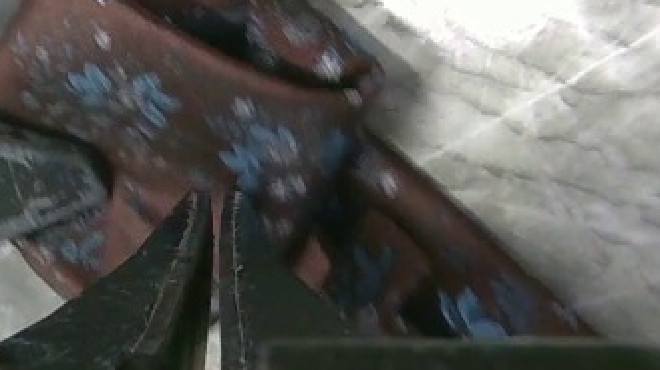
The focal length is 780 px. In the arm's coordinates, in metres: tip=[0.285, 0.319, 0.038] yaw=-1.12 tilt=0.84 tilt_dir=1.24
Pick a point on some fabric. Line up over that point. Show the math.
Fabric: at (211, 80)
Spot straight below the gripper: (290, 171)
Gap right in the image ≈ 0.005 m, ignoring height (the point only appears left of the landing spot because of the viewpoint)
Gap up in the image ≈ 0.027 m
Image right, in the arm's axes = (cos(yaw), sin(yaw)) = (cos(-1.12), sin(-1.12)) = (0.436, -0.900)
Image up, in the arm's axes = (-sin(yaw), cos(yaw)) = (0.900, 0.436)
Move = gap right × image right + gap up × image up = 0.005 × (0.436, -0.900) + 0.027 × (0.900, 0.436) = (0.026, 0.007) m
New position = tip + move = (0.285, 0.319) + (0.026, 0.007) = (0.311, 0.326) m
Distance to move = √(0.026² + 0.007²) = 0.027 m
Already lined up (within 0.02 m)? 0.027 ≥ 0.02, so no
